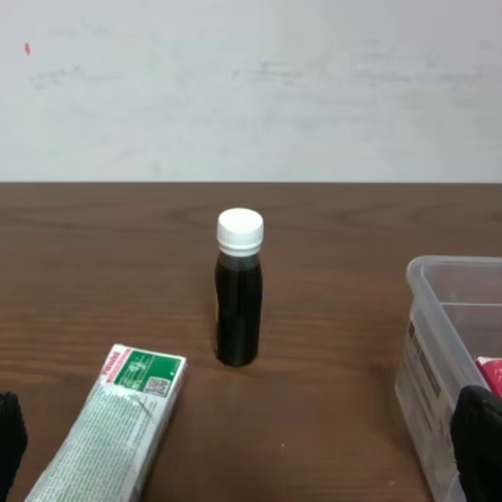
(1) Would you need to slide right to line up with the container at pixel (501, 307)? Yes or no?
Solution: yes
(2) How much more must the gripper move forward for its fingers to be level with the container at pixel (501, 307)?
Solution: 0.178 m
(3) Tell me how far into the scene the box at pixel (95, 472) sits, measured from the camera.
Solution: 0.231 m
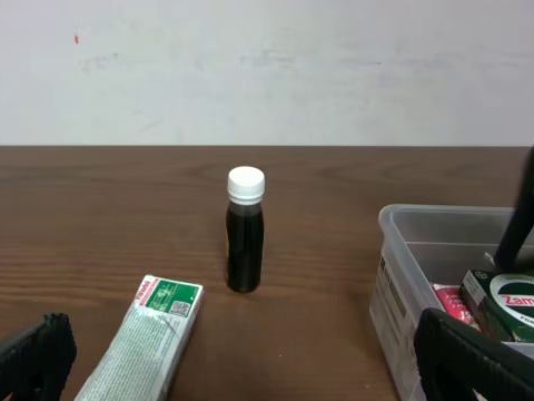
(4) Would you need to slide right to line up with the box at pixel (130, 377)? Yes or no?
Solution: no
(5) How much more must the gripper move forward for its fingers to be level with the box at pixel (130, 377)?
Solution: 0.085 m
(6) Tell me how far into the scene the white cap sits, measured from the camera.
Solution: 0.287 m
